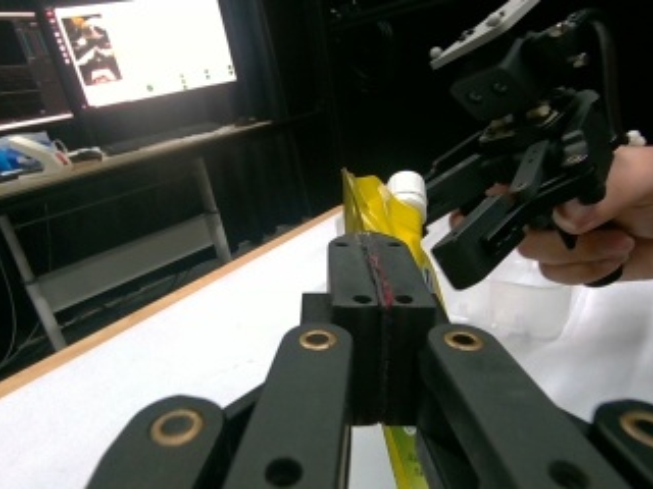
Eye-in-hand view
Who is nearer to the camera, the point at 276,170 or the point at 49,82? Answer in a sentence.
Measured from the camera, the closer of the point at 276,170 and the point at 49,82 is the point at 49,82.
What is the depth value of the point at 515,306? Answer in a sentence.
The scene depth at the point at 515,306 is 37 centimeters.
Where in the image do you see the pouch, and how far from the camera (in centimetres)?
376,216, 16 centimeters
